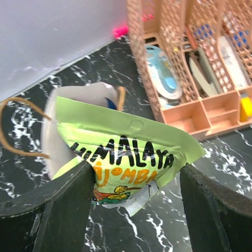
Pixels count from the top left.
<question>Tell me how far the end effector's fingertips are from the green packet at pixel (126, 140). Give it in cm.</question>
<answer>approximately 2.5 cm</answer>
